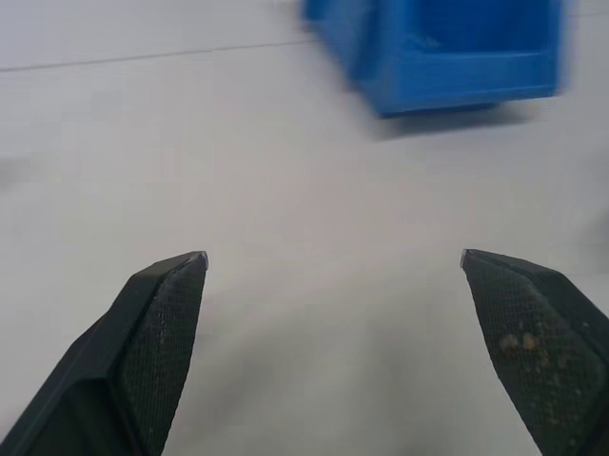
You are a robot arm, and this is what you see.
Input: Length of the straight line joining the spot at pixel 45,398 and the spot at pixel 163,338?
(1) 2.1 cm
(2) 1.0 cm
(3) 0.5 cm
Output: 1
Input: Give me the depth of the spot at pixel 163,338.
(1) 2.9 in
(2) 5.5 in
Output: 1
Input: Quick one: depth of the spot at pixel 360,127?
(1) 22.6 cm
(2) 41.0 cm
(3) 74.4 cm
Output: 1
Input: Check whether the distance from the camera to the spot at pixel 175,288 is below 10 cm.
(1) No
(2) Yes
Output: 2
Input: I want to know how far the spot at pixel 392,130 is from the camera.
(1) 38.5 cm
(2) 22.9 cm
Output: 2
